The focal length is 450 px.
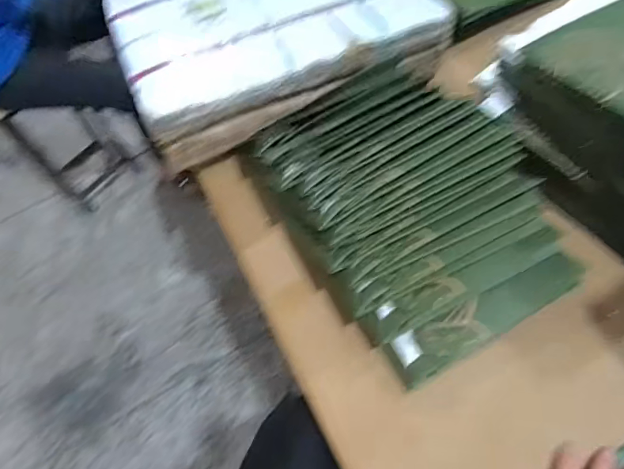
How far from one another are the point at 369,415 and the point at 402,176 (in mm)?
280

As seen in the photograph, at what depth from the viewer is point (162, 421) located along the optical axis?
48.73 inches

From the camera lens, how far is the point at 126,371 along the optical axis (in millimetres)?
1336

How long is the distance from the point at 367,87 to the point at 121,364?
1127 mm

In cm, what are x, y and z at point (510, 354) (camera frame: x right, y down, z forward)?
(23.4, 14.1, 52.9)

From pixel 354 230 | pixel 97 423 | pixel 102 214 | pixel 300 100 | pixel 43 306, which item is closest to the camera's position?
pixel 354 230

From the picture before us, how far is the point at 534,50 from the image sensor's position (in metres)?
0.581

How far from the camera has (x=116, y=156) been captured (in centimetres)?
171.3

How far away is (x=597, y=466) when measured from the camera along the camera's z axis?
1.453 feet

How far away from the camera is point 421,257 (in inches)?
20.70

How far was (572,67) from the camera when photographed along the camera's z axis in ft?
1.752

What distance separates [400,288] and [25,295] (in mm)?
1468

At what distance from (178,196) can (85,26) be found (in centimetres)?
62.5

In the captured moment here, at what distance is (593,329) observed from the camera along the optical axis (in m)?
0.533

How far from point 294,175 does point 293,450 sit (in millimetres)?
326

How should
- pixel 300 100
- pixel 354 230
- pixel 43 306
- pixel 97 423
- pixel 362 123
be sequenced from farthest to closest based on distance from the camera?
pixel 43 306 > pixel 97 423 > pixel 300 100 > pixel 362 123 > pixel 354 230

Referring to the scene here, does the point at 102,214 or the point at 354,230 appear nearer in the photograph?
the point at 354,230

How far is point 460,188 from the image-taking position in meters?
0.541

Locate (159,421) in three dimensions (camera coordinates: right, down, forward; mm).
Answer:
(-421, 514, 1239)

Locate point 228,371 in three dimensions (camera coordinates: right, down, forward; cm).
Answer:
(-24.1, 39.7, 130.4)

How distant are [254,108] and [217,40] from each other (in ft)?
0.523

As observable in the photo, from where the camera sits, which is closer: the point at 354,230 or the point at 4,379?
the point at 354,230

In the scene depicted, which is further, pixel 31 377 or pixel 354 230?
pixel 31 377
